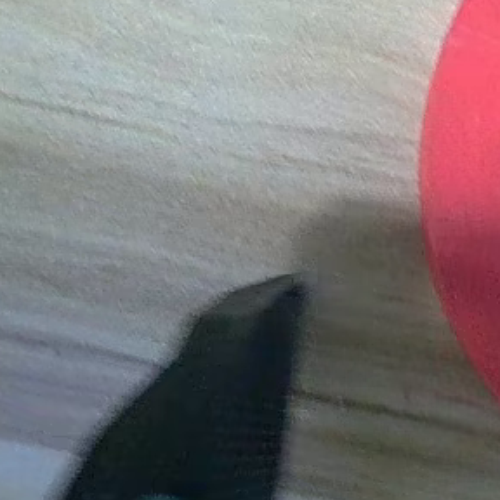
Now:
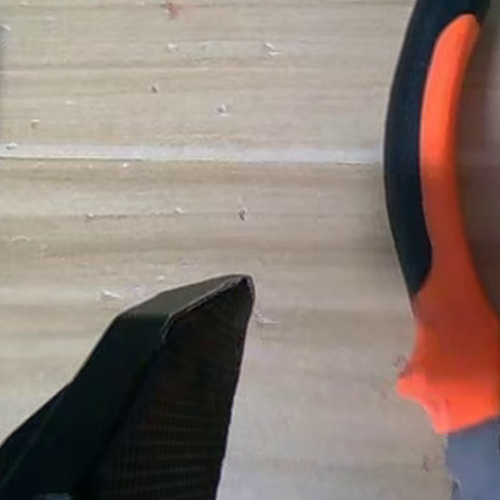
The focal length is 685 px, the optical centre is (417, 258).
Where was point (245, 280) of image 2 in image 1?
on the gripper
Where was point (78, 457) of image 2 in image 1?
on the gripper
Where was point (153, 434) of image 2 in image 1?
on the gripper
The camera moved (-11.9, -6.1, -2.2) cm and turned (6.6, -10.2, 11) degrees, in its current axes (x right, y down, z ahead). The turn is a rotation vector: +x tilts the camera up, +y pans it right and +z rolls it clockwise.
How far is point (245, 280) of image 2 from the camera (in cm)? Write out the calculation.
In image 1: it moves with the camera, so can't triangulate
Estimated depth ≈ 10.0 cm
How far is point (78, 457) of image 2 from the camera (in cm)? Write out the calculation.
In image 1: it moves with the camera, so can't triangulate
Estimated depth ≈ 5.9 cm
